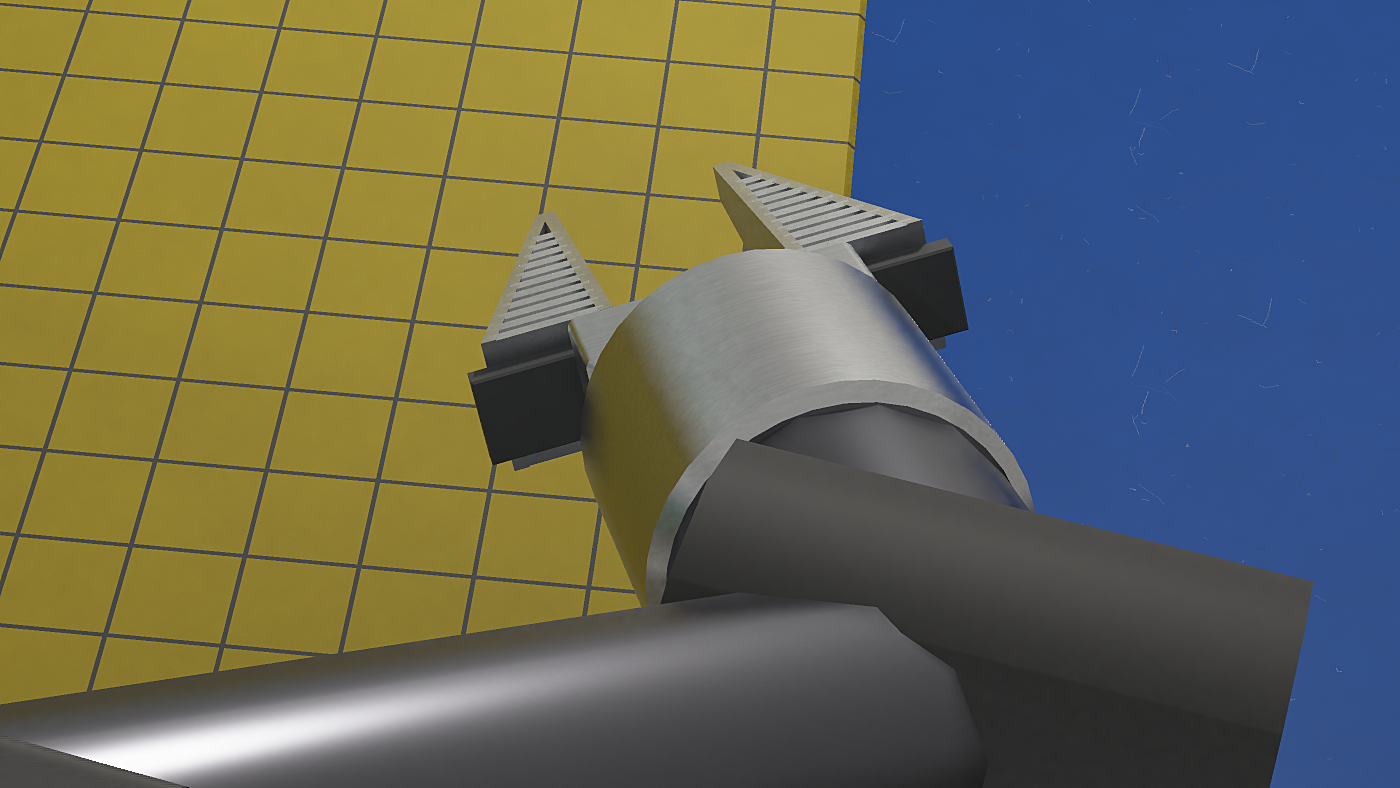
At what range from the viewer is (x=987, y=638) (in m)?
0.448

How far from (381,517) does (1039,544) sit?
32.7cm

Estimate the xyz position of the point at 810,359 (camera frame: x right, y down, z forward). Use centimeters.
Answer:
(2.0, -0.6, 54.4)

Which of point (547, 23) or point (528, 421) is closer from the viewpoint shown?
point (528, 421)

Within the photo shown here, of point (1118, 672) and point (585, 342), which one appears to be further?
point (585, 342)

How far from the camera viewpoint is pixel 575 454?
0.781 m

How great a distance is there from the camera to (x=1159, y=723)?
0.440 m

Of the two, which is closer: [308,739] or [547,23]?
[308,739]

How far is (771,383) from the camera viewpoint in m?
0.539

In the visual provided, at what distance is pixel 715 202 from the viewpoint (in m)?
0.847

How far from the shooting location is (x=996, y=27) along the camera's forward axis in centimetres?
201.7

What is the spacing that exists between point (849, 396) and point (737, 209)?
0.580 ft

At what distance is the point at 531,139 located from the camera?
2.828ft

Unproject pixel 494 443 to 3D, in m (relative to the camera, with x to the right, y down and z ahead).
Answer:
(-0.043, 0.010, 0.636)

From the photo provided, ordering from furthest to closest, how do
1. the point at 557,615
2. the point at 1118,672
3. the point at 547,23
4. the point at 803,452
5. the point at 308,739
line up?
1. the point at 547,23
2. the point at 557,615
3. the point at 803,452
4. the point at 1118,672
5. the point at 308,739

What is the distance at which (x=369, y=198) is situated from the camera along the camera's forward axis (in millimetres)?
843

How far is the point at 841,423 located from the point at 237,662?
0.251 m

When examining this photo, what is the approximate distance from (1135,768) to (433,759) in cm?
11.0

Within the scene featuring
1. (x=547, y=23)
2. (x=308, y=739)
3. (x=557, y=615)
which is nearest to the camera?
(x=308, y=739)

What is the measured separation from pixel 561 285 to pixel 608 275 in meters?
0.165

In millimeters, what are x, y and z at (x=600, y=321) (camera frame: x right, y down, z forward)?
(-20, -15, 620)

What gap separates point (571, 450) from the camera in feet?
2.123

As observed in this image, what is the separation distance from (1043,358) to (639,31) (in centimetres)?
94.5
